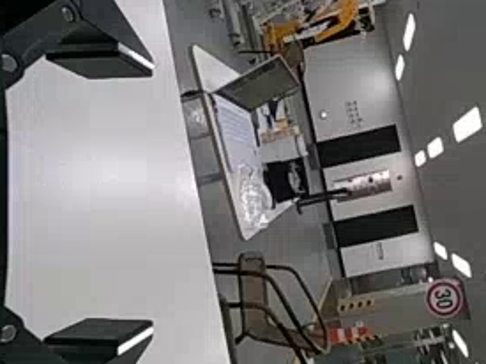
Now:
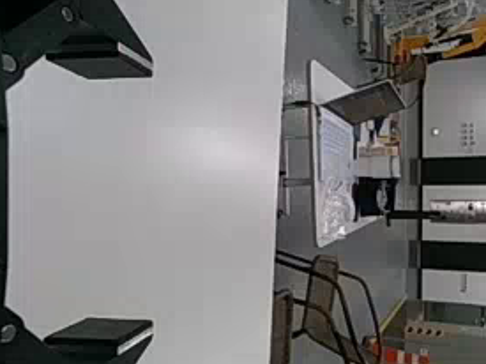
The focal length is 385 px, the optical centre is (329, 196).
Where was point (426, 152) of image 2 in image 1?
[319, 136]
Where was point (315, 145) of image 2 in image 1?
[217, 136]
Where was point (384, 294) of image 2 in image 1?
[312, 280]
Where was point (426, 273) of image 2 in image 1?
[345, 251]
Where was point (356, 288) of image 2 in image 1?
[286, 278]
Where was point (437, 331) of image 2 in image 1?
[367, 301]
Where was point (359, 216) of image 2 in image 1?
[276, 202]
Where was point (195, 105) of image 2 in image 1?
[79, 87]
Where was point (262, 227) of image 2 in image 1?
[188, 220]
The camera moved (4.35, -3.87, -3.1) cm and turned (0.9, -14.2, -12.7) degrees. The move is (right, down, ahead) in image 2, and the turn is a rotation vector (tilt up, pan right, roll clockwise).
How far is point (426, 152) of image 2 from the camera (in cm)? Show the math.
In image 1: (319, 136)
Lens distortion: small
Without the rotation = (319, 136) rotated by (-0.9, 14.2, 12.7) degrees = (428, 151)
Disparity in x = 428 - 426 = 2 px, too small to triangulate
Depth by eye ≈ 997.3 cm
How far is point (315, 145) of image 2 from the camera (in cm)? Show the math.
In image 1: (217, 136)
Lens distortion: small
Without the rotation = (217, 136) rotated by (-0.9, 14.2, 12.7) degrees = (329, 132)
Disparity in x = 329 - 315 = 14 px
Pixels from centre = 329 - 329 = 0 px
Depth = (focal length × move right - pixels from centre × move ahead) / disparity = (385 × 4.35 - 0 × (-3.1)) / 14 = (1674.75 - 0) / 14 = 1674.75 / 14 = 119.6 cm
